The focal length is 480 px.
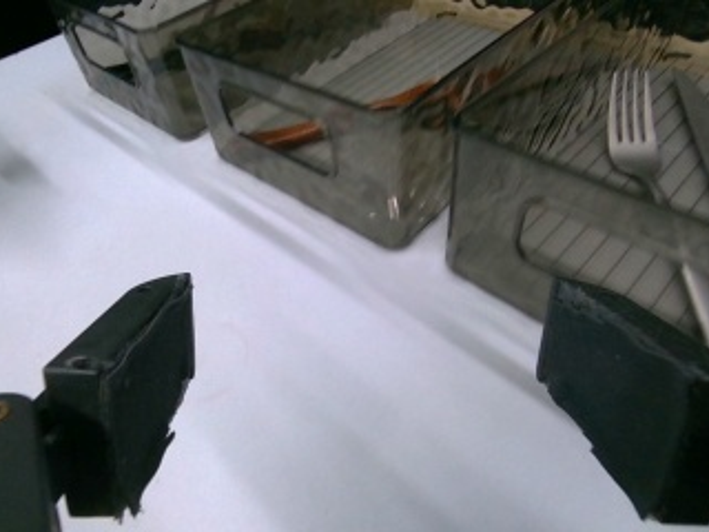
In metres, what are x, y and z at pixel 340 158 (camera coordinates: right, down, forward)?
(-0.007, -0.049, 0.219)

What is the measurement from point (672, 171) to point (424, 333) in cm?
16.3

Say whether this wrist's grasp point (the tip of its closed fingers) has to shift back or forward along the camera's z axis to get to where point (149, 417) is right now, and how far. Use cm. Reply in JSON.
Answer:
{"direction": "back", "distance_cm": 3.9}

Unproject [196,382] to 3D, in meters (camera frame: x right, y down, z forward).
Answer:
(-0.067, 0.049, 0.198)

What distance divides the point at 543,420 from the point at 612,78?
22.0 centimetres

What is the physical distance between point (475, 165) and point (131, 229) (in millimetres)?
193

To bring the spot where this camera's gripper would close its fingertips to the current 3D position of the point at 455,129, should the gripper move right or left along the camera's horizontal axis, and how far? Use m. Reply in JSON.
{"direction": "right", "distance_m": 0.035}

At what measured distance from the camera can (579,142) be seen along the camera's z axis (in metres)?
0.28

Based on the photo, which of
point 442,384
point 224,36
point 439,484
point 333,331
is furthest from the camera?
point 224,36

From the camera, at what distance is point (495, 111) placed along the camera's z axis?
0.653 feet

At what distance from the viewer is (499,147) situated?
0.16 metres

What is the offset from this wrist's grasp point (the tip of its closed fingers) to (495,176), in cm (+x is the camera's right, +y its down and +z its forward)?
(4.9, -3.8, 6.0)

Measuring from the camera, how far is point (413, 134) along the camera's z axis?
0.647ft

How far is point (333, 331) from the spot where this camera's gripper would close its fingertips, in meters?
0.10

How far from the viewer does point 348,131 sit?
0.667 feet

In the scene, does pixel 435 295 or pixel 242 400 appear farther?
pixel 435 295

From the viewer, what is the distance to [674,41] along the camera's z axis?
1.062ft

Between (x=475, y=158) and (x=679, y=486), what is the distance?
0.12m

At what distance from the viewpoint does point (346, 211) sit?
0.792ft

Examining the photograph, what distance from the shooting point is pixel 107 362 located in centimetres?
6.2

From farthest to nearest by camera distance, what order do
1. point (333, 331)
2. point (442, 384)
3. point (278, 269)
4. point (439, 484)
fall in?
1. point (278, 269)
2. point (333, 331)
3. point (442, 384)
4. point (439, 484)

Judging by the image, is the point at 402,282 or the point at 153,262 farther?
the point at 153,262

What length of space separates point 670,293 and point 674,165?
90mm

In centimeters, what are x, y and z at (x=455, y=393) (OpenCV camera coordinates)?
(3.8, 4.9, 18.7)

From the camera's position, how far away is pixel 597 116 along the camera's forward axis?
0.956 ft

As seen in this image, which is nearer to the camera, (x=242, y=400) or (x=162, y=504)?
(x=162, y=504)

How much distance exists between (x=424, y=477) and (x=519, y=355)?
62mm
